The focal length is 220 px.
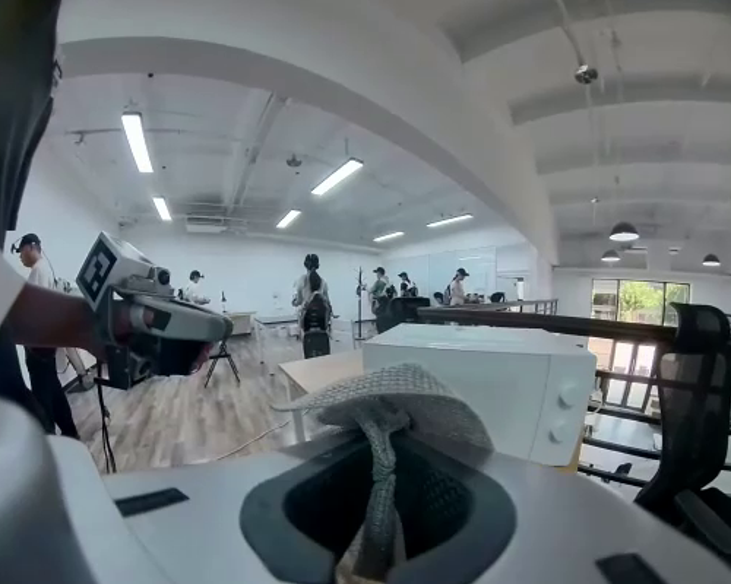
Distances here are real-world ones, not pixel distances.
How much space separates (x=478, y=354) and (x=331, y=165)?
4629 millimetres

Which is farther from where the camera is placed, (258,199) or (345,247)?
(345,247)

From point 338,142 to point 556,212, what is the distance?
16.497 feet

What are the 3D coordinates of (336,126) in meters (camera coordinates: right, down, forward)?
(-0.473, -2.491, 3.029)

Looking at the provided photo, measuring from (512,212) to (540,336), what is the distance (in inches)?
107.47

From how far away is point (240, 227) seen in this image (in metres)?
5.207

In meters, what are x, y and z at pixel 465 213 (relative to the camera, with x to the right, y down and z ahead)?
(2.194, -1.811, 4.628)

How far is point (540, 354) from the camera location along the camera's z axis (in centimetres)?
31.0

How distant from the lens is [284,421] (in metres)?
1.785

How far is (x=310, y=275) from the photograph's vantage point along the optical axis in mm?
3003

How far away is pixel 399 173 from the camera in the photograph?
14.483 feet

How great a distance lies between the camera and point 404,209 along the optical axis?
6.126 metres

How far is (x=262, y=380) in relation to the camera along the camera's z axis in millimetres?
2774

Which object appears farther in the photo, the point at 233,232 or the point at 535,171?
the point at 233,232

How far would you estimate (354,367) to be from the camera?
103.2 centimetres

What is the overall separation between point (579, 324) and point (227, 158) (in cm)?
483.2

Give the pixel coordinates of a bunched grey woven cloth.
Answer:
[388,387]

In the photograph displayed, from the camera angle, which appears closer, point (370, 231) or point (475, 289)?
point (475, 289)
